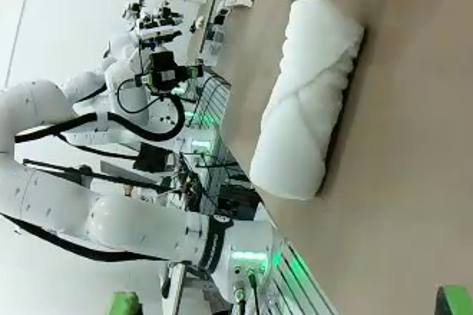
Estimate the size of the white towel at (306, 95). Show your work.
Physical span ~ 20.9 cm
Edges: (280, 197), (331, 3)
Apparent span = sqrt((331 - 280)**2 + (197 - 3)**2) = 201 px
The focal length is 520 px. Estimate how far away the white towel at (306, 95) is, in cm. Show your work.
Depth = focal length * physical span / apparent span = 520 * 20.9 / 201 = 54.1 cm
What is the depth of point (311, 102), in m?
0.527
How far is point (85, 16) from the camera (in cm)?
471.5
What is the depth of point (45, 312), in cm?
372.5
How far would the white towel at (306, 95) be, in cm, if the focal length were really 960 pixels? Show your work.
Depth = focal length * physical span / apparent span = 960 * 20.9 / 201 = 99.8 cm
